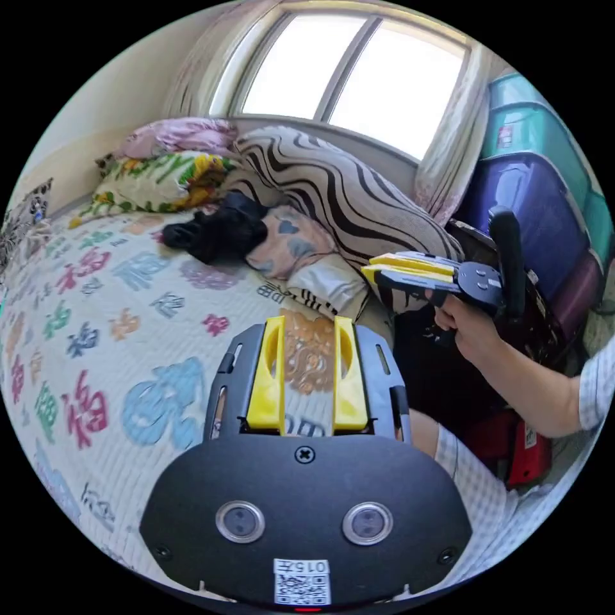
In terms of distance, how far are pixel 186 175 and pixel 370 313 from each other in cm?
90.3

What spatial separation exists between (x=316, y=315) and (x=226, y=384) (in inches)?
13.39

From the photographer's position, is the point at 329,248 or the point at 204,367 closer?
the point at 204,367

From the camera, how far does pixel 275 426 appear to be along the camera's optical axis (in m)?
0.060

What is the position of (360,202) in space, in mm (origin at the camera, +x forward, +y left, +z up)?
(398, -128, 288)

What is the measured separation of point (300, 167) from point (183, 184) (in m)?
0.512

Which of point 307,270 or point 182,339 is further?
point 307,270

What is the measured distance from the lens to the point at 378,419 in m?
0.061

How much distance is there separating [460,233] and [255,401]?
0.710 meters

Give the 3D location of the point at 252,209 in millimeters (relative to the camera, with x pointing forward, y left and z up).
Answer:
(466, 172, 314)

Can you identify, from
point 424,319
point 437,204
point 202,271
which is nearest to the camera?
point 202,271

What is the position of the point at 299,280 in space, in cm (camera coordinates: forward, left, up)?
(42.4, 2.6, 8.2)

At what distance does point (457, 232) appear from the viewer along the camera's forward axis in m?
0.456

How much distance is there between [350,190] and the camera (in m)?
0.403

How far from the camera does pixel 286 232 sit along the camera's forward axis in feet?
1.435

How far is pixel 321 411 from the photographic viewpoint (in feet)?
0.853

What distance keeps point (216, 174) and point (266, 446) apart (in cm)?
108.5

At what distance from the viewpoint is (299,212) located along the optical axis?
0.499 m

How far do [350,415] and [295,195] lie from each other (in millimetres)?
599

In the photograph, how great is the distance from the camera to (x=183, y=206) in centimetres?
60.6

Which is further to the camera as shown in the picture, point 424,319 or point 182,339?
point 424,319

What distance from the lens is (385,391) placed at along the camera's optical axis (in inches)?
2.79

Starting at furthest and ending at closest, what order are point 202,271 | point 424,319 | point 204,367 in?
point 424,319
point 202,271
point 204,367
